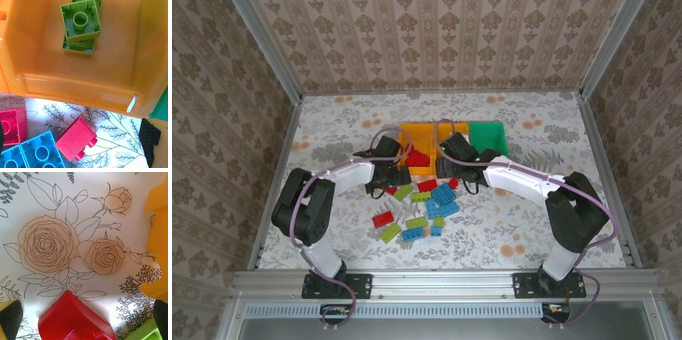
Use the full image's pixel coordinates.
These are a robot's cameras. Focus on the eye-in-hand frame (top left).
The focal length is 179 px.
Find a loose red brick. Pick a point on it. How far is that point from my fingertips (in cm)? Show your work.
Where the fingertips would meet: at (71, 128), depth ≈ 9.3 cm
Loose red brick: at (77, 138), depth ≈ 14.9 cm
Forward = object depth - fingertip depth = 14.9 - 9.3 = 5.6 cm
Right of the fingertips ≈ 0.6 cm
Down from the fingertips ≈ 3.0 cm
Straight-line distance = √(forward² + right² + down²) = √(5.6² + 0.6² + 3.0²) = 6.4 cm
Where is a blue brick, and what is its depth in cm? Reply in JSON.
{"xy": [31, 154], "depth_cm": 16.4}
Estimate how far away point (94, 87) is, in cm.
13.9
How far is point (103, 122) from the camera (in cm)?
17.8
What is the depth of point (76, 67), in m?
0.187
